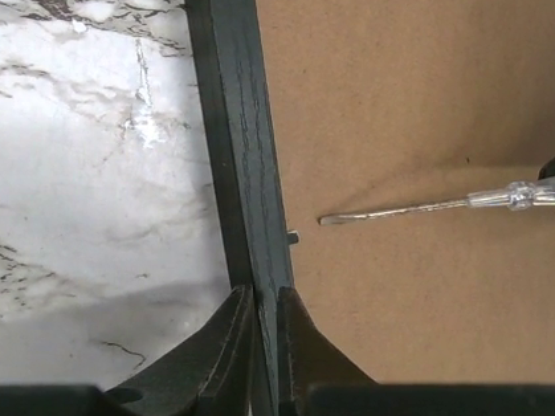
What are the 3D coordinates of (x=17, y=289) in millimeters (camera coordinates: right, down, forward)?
(-66, 21, 133)

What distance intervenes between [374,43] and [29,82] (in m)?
0.112

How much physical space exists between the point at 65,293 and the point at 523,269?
20.5 cm

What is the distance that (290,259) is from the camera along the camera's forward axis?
0.160 m

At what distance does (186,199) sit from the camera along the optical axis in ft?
0.515

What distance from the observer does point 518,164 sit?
0.772 ft

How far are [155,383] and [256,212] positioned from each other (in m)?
0.078

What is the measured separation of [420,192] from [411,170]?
1.0cm

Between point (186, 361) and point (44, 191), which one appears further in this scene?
point (44, 191)

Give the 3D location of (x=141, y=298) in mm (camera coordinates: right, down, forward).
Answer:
(-40, 27, 151)

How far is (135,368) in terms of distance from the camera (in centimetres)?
15.1

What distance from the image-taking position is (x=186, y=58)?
0.155 meters

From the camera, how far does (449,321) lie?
0.215m

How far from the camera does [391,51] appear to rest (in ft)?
0.616

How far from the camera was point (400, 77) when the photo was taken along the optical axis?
0.191m

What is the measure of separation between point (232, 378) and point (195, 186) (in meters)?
0.072

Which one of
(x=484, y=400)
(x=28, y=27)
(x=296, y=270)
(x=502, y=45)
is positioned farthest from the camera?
(x=502, y=45)

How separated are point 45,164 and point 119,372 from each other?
0.062 meters

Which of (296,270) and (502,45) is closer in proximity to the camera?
(296,270)

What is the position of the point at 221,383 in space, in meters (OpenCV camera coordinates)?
(-0.009, 0.030, 0.087)

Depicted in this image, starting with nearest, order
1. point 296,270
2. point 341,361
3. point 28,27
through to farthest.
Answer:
point 341,361 < point 28,27 < point 296,270

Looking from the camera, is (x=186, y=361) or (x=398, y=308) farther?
(x=398, y=308)

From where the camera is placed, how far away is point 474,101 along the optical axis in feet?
0.708
